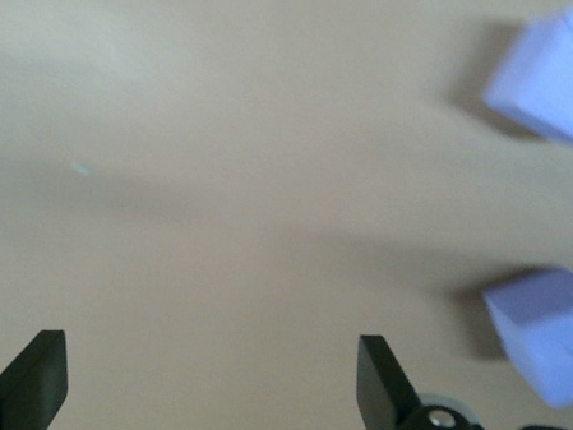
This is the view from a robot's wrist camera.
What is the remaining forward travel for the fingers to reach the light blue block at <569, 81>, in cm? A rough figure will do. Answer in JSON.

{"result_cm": 13}

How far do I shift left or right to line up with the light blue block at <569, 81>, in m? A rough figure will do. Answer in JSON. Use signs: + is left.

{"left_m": -0.20}

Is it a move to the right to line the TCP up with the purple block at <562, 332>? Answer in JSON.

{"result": true}

